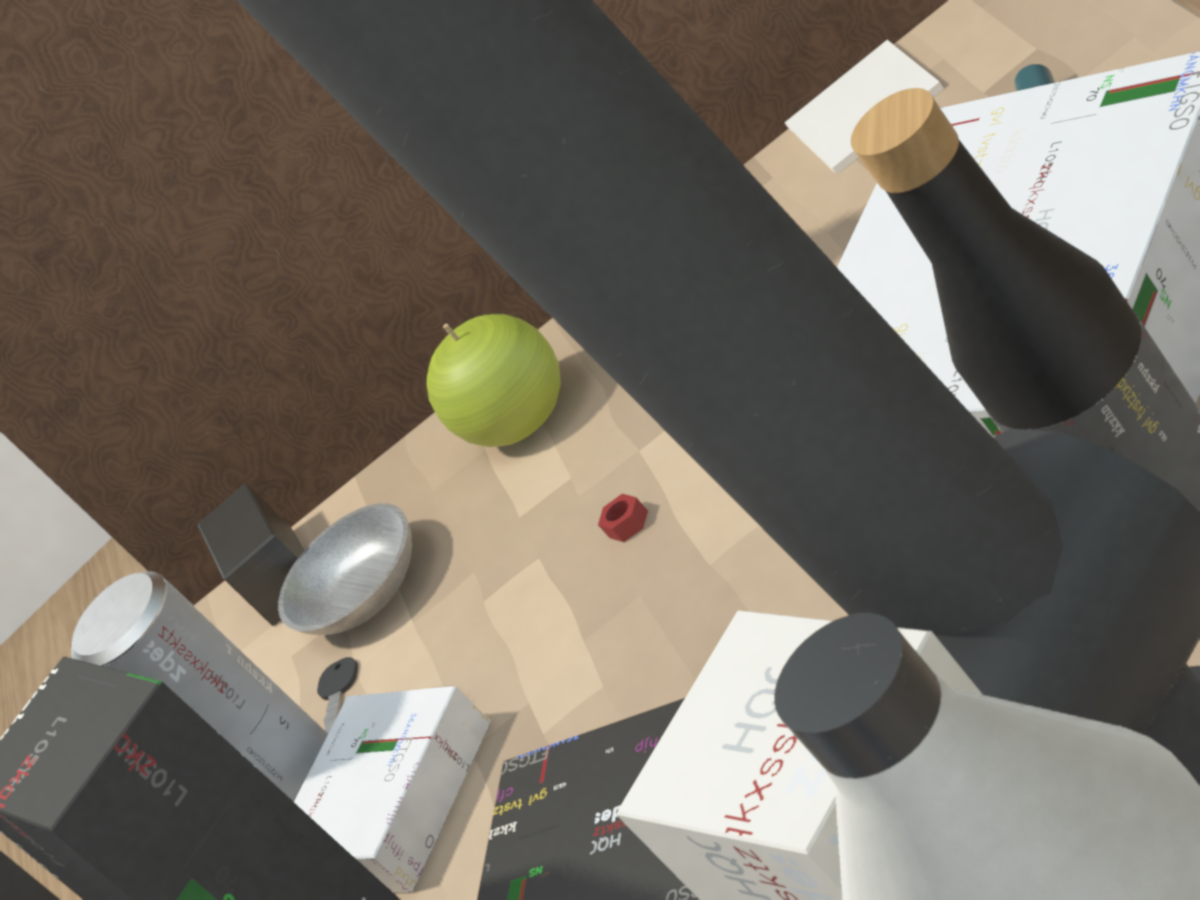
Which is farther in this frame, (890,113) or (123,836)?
(123,836)

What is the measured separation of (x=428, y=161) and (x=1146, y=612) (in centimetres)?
25.1

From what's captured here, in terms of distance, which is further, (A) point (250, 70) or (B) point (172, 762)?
(A) point (250, 70)

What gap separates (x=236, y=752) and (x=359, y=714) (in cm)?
21.0

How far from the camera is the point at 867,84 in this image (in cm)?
128.1

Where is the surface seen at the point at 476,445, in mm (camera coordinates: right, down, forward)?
(-63, -2, 1276)

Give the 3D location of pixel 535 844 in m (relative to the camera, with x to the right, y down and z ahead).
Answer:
(-0.026, 0.158, 1.001)

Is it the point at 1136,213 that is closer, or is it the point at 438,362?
the point at 1136,213

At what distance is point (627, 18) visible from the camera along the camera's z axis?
134.3 cm

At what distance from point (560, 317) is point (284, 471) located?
2.452 ft

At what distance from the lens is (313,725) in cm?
114.1

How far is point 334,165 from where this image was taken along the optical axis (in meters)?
1.334

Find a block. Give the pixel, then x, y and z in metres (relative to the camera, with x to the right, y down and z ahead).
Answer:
[252,549], at (-0.174, 0.050, 1.253)

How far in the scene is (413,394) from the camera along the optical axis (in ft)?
4.623

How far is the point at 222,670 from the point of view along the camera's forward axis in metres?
1.098

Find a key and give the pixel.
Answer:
[336,686]

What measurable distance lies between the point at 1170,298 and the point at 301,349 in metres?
0.561

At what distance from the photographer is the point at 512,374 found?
121.4 cm

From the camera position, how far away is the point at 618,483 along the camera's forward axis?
1.177 m
